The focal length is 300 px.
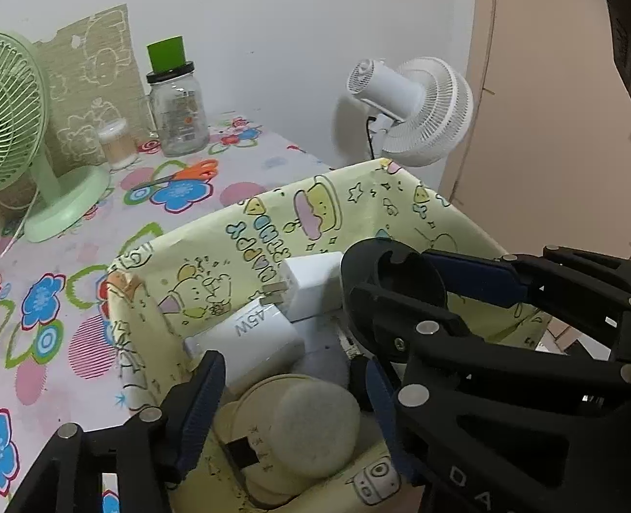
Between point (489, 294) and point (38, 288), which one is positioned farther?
point (38, 288)

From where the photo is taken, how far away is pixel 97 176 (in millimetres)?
362

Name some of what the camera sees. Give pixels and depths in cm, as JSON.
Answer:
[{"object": "white puck", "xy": [314, 432], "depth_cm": 13.9}, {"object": "yellow bin", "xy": [329, 213], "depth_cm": 19.7}, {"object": "white charger", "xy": [249, 337], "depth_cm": 17.5}, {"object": "cream disc", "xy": [251, 407], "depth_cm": 15.3}]

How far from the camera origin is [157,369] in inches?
4.66

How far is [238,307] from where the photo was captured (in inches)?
7.91

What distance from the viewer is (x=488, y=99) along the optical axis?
0.834 m

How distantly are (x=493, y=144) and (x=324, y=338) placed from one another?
1.077 metres

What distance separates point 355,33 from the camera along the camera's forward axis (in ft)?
1.913

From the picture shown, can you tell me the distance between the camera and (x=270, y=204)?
170mm

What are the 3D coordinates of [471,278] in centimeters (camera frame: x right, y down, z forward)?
(6.9, 0.9, 11.9)

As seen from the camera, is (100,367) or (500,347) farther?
(100,367)

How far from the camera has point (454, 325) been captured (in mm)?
81

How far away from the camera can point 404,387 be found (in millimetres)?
61

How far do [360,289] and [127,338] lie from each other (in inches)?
4.01

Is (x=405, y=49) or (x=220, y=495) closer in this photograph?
(x=220, y=495)

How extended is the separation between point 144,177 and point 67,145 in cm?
20.5

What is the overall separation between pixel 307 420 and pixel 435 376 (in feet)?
0.330

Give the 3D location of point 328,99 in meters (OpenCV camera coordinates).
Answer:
(0.039, -0.396, 0.678)
